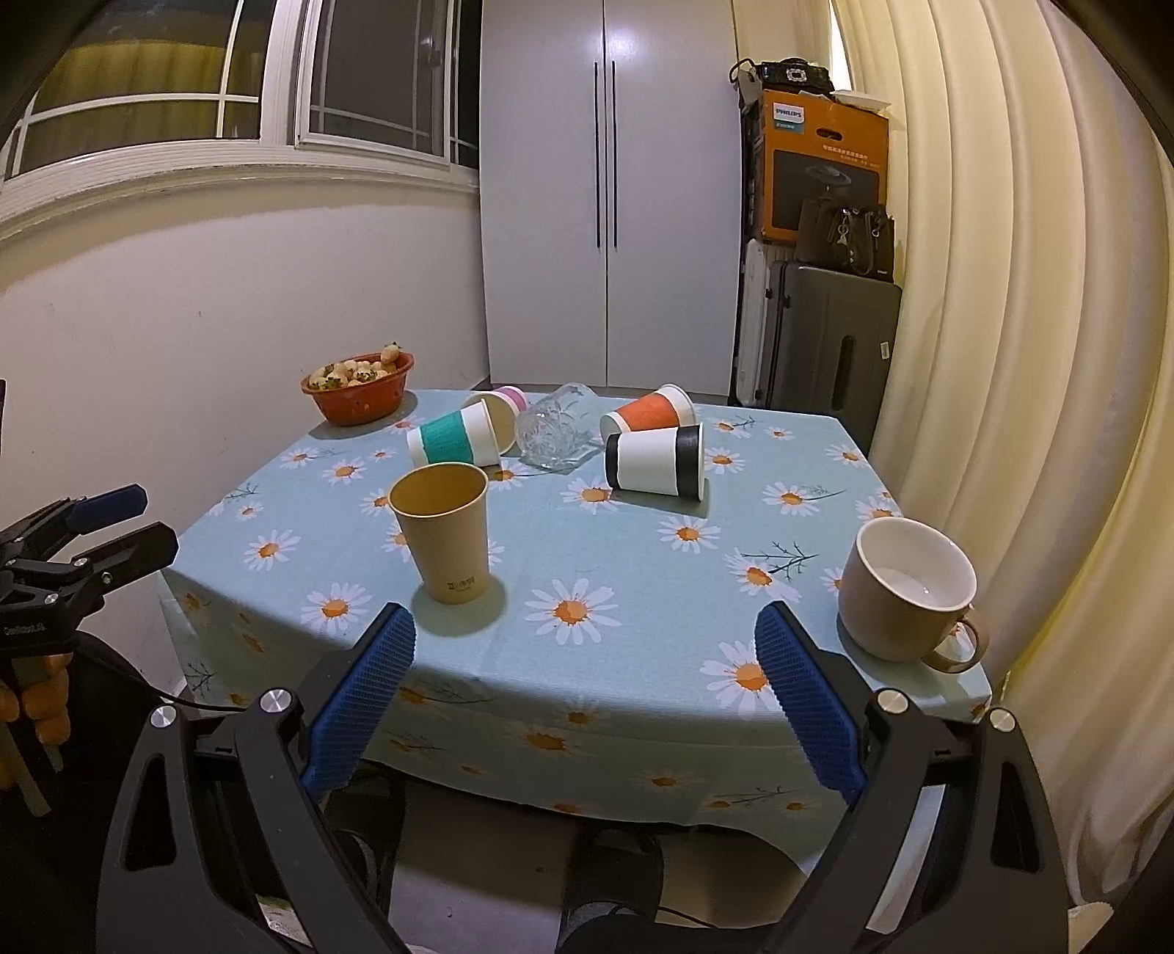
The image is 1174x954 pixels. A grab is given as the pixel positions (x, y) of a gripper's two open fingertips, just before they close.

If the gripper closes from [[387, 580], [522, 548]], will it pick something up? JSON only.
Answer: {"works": false, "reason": "slips"}

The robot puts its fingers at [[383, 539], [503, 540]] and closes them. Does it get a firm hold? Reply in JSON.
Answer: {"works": true}

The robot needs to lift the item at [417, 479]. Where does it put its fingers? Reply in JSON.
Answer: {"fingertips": [[384, 535], [505, 509]]}

